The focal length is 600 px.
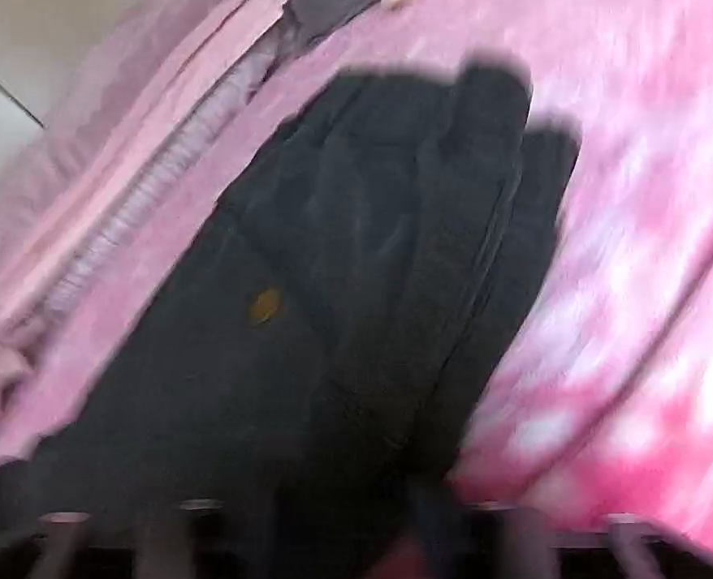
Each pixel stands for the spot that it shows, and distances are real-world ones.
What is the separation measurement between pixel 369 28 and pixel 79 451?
0.555 m

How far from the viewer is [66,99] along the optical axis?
87.7 cm

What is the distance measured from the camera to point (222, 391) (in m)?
0.198

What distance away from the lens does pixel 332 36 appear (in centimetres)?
74.6

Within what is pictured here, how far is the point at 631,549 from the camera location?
0.075m

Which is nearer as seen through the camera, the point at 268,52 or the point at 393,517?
the point at 393,517

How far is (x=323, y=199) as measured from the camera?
22.9cm

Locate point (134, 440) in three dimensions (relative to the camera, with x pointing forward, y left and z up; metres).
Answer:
(0.211, 0.083, -0.055)

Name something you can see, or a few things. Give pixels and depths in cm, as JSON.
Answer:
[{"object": "small brass-coloured button", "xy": [261, 306], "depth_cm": 21.6}]

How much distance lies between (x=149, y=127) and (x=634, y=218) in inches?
29.98

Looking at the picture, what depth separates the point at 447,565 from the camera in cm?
8.5

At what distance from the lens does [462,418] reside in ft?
0.512

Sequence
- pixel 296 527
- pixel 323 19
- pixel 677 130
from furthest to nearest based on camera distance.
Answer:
1. pixel 323 19
2. pixel 677 130
3. pixel 296 527

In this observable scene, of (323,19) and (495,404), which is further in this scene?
(323,19)

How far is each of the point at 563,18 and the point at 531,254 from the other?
0.675ft

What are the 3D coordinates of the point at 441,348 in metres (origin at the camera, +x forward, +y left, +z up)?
(0.159, -0.022, -0.015)

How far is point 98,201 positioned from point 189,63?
23.3cm

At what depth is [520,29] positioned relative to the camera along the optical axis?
0.344 metres
